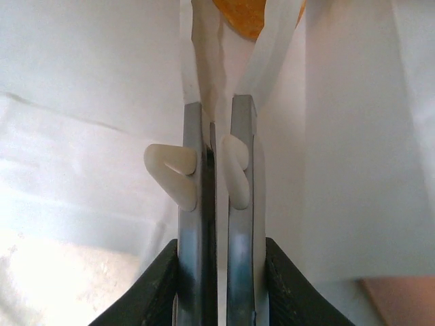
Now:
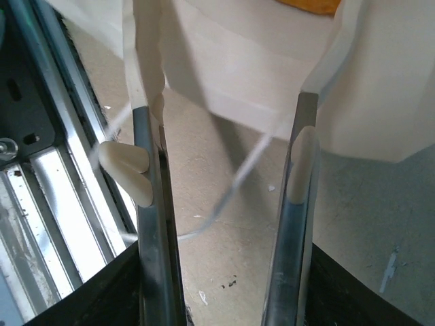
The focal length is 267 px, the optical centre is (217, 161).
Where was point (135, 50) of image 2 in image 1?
moved
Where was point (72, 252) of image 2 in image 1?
out of view
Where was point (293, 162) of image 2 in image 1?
moved
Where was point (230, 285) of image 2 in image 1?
out of view
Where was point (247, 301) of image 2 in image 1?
out of view
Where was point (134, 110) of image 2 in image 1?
moved
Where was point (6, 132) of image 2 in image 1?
moved
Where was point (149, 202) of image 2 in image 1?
moved
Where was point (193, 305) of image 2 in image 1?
out of view
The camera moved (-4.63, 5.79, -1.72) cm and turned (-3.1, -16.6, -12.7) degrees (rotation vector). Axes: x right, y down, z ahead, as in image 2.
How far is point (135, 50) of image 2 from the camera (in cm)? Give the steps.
Match in image 1: it moved, so can't triangulate
Depth by eye ~ 10.3 cm
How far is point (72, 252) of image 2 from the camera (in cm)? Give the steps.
Match in image 1: out of view, so can't triangulate
Depth by eye ~ 19.1 cm
